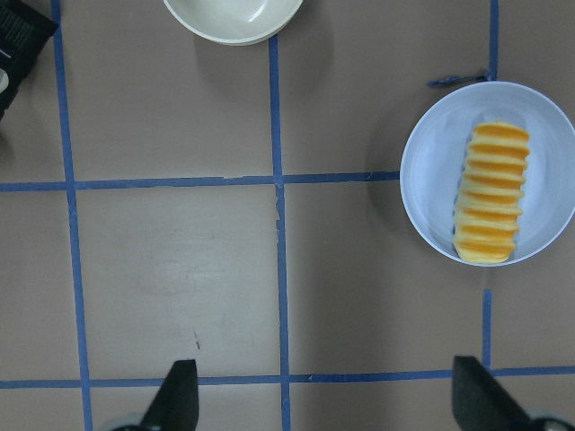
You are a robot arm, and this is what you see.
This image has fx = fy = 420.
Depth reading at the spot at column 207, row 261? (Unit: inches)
19.2
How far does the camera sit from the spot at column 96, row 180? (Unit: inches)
18.9
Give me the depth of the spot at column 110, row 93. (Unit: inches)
18.5
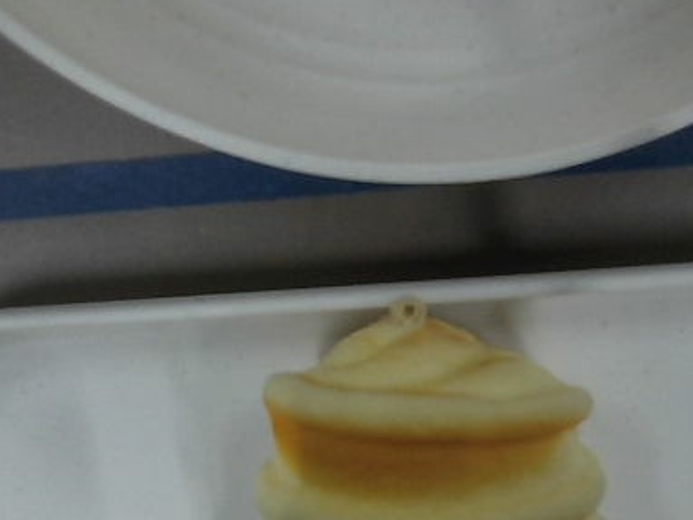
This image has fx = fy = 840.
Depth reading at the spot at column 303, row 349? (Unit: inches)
6.7
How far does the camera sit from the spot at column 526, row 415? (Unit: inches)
5.2
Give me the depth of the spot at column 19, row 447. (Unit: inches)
7.2
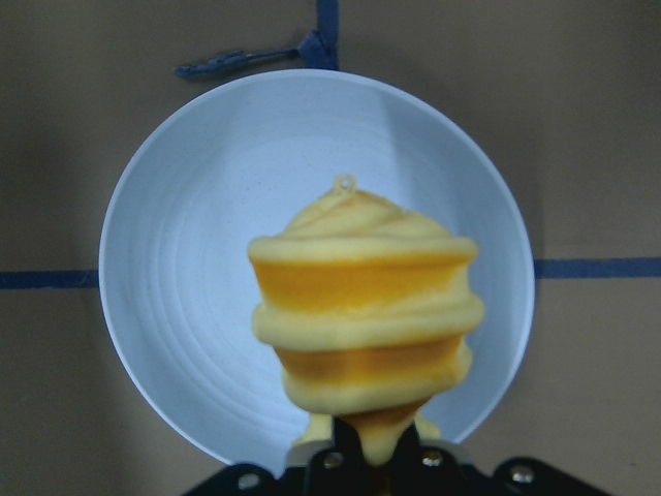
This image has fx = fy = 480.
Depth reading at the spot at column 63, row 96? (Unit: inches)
9.3
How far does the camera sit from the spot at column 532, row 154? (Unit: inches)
8.7
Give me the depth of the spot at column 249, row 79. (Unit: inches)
7.8
